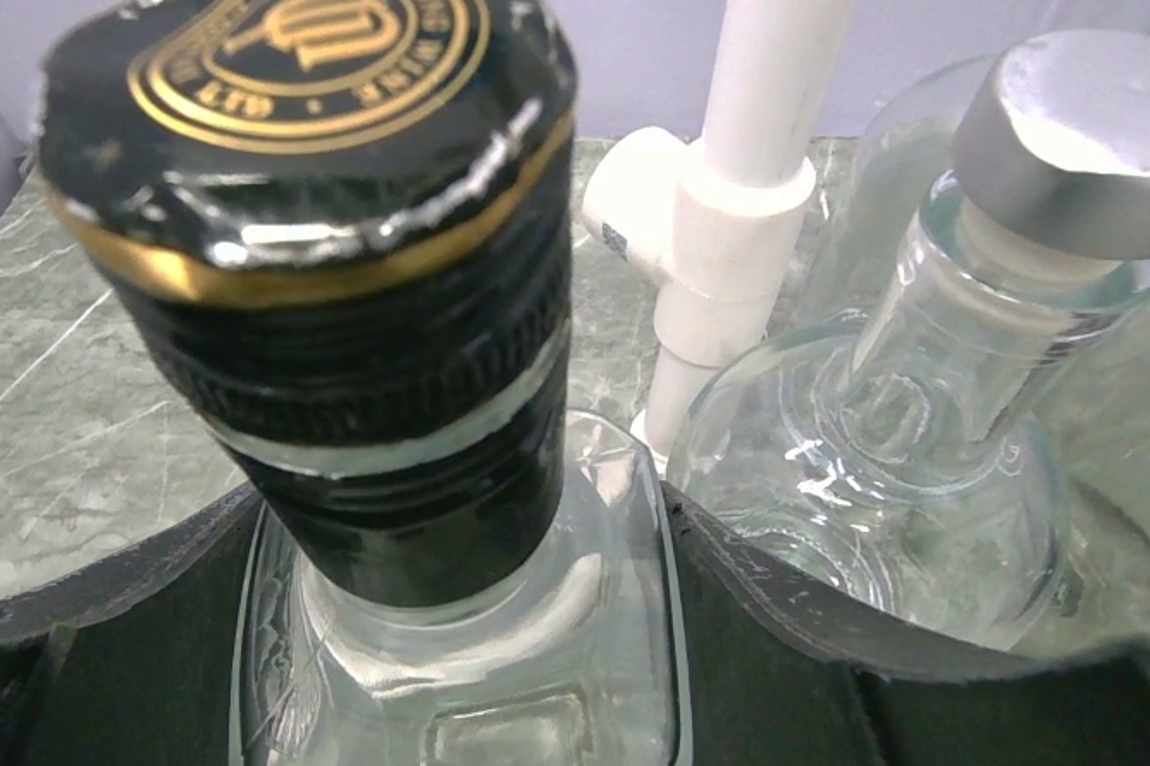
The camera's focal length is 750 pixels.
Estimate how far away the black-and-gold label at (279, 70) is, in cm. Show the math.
Actual span ≈ 2.6 cm
Opposite edges: (129, 70), (476, 70)
Span in the image = 476 - 129 = 347 px
Distance = focal length * actual span / span in the image = 750 * 2.6 / 347 = 5.6 cm
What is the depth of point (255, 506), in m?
0.121
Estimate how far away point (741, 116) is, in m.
0.166
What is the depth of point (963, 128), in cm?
10.3
